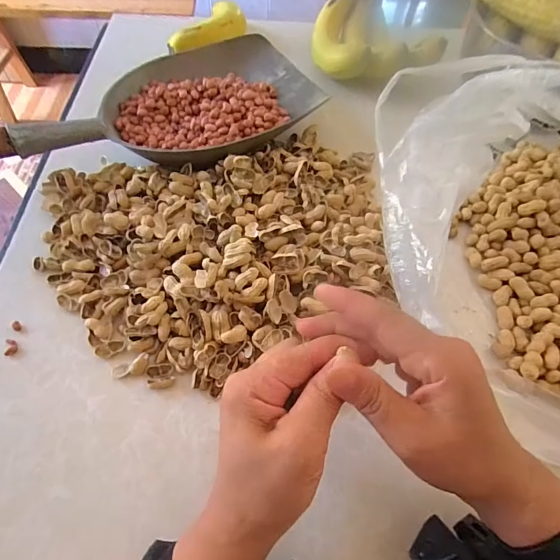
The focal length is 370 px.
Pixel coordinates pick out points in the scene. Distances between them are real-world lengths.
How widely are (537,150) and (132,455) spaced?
52.2 centimetres

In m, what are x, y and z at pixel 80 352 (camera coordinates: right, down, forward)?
(-0.168, 0.062, 0.309)

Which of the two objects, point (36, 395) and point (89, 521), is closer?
point (89, 521)

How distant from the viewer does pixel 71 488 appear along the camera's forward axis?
260mm

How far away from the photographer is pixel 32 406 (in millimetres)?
286

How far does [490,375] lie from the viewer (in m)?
0.302

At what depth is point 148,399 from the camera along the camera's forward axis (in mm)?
293

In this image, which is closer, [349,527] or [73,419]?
[349,527]

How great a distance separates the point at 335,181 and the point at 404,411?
28.7 cm

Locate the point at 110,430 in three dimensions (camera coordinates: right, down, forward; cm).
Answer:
(-13.0, 11.6, 28.1)

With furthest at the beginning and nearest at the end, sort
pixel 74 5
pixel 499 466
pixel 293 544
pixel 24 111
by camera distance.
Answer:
pixel 24 111 → pixel 74 5 → pixel 293 544 → pixel 499 466

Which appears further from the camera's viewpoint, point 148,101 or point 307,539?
point 148,101

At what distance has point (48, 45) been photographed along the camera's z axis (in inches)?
56.17

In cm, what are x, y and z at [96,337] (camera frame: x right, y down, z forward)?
(-15.5, 4.9, 31.3)

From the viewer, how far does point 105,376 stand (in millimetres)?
300

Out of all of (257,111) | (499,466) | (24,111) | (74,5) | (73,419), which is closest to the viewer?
(499,466)

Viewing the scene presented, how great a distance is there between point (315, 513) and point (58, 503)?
18.0 cm

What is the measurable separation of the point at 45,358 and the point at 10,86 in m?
1.634

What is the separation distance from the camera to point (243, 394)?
19.7 centimetres

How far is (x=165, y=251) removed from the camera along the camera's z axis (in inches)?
13.13

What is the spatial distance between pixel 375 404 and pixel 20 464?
25.8 cm

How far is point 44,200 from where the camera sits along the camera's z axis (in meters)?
0.387

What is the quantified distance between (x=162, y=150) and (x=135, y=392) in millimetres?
244
